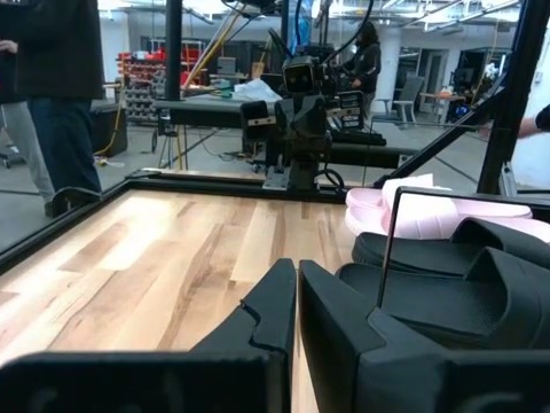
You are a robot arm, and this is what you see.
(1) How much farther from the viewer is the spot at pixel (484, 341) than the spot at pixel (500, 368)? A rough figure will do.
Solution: Around 22 cm, I think.
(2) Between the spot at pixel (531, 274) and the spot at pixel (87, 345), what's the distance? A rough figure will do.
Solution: I get 35 cm.
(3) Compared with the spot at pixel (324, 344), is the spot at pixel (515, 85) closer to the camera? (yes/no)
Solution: No
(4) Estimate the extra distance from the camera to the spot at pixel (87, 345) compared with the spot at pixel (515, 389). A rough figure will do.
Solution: 27 cm behind.
